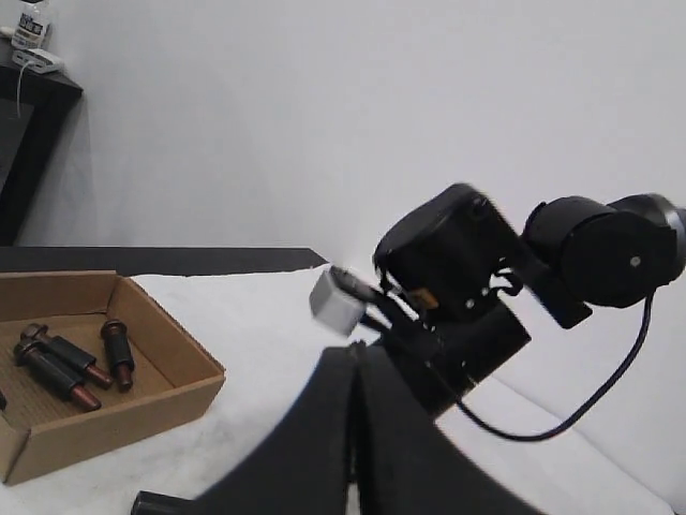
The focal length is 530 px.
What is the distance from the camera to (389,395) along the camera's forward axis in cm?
9.2

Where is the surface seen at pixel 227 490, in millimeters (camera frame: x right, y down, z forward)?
(-14, 31, 64)

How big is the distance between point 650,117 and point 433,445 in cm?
73.4

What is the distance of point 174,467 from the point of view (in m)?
0.364

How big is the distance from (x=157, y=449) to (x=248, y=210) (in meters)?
0.717

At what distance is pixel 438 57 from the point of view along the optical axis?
2.730 feet

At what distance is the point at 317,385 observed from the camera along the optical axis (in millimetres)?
95

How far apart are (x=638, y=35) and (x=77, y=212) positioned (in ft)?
4.132

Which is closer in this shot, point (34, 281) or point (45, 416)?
point (45, 416)

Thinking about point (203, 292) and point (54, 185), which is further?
point (54, 185)

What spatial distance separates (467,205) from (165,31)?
41.45 inches

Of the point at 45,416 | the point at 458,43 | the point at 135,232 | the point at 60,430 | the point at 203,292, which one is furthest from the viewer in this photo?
the point at 135,232

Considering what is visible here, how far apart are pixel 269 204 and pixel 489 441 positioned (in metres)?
0.597

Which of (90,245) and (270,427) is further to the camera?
(90,245)

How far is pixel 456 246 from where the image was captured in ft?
1.006

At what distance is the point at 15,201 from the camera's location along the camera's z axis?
4.563 feet

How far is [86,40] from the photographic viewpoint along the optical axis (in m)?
1.318

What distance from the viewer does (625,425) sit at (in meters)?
0.735

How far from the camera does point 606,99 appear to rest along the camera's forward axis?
2.322ft

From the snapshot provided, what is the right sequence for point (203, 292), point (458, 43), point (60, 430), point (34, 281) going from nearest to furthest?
1. point (60, 430)
2. point (34, 281)
3. point (203, 292)
4. point (458, 43)

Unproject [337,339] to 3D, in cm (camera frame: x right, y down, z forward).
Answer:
(-0.9, 13.4, 67.7)

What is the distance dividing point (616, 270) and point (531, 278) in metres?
0.048

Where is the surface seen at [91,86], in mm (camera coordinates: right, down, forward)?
(-620, -365, 1312)
